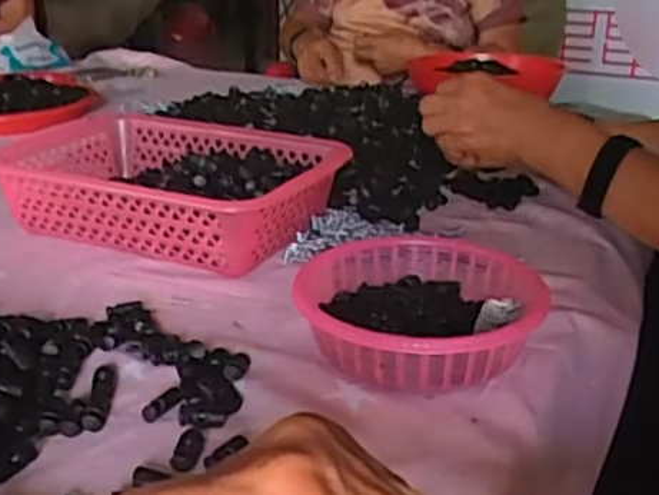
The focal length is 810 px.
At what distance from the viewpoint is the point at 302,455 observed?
8.44 inches

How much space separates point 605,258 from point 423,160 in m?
0.270

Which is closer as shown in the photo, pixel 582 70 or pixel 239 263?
pixel 239 263

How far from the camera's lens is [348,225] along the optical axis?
730 millimetres

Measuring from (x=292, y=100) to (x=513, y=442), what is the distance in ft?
1.985

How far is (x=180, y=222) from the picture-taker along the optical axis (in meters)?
0.644

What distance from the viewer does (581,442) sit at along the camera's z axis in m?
0.565

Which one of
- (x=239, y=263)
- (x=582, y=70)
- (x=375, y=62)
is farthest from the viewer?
(x=582, y=70)

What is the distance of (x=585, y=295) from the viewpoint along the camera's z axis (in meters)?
0.634

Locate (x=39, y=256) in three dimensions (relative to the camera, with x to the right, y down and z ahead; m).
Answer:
(-0.250, 0.008, 0.691)

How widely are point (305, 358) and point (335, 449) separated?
0.309 m

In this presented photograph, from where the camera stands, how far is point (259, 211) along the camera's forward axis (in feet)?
2.039

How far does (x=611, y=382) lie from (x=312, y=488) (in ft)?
1.435

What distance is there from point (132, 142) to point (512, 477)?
56.0 centimetres

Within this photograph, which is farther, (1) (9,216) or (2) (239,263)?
(1) (9,216)

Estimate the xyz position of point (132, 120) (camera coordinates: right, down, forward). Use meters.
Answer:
(-0.206, -0.132, 0.842)

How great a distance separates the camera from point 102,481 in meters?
0.425

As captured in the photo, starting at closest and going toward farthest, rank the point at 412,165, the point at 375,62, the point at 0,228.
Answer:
1. the point at 0,228
2. the point at 412,165
3. the point at 375,62

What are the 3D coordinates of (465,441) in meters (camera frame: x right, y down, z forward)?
(0.078, 0.111, 0.463)

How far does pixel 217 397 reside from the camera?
0.498 metres

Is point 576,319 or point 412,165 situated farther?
point 412,165

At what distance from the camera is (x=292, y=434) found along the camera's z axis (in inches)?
8.96

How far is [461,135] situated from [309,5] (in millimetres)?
783
